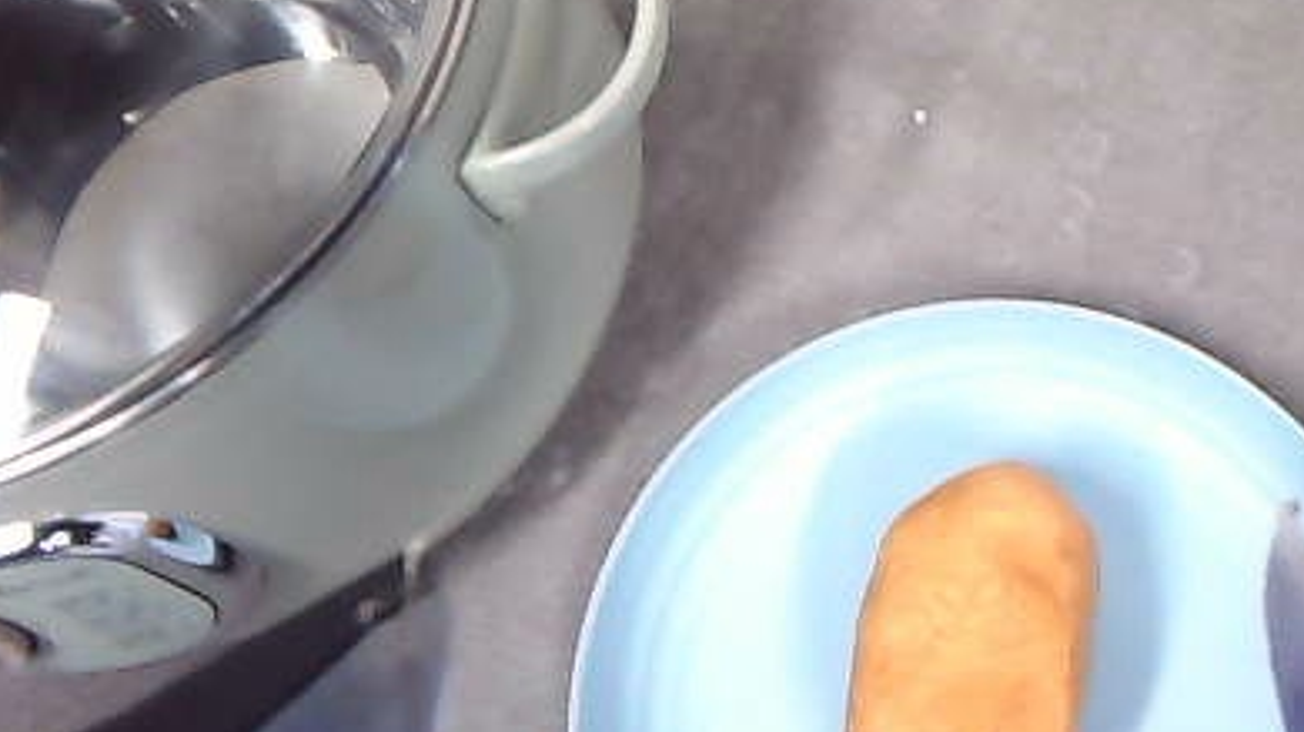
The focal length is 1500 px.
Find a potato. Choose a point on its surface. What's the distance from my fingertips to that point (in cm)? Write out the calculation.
Where the fingertips would meet: at (864, 583), depth: about 13.4 cm
Potato: at (984, 589), depth: about 32.3 cm
Forward = object depth - fingertip depth = 32.3 - 13.4 = 18.9 cm
Right of the fingertips: about 2.6 cm
Down from the fingertips: about 3.8 cm
Total distance = sqrt(forward^2 + right^2 + down^2) = sqrt(18.9^2 + 2.6^2 + 3.8^2) = 19.5 cm
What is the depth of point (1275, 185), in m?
0.420
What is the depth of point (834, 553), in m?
0.389
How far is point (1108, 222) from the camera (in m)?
0.423
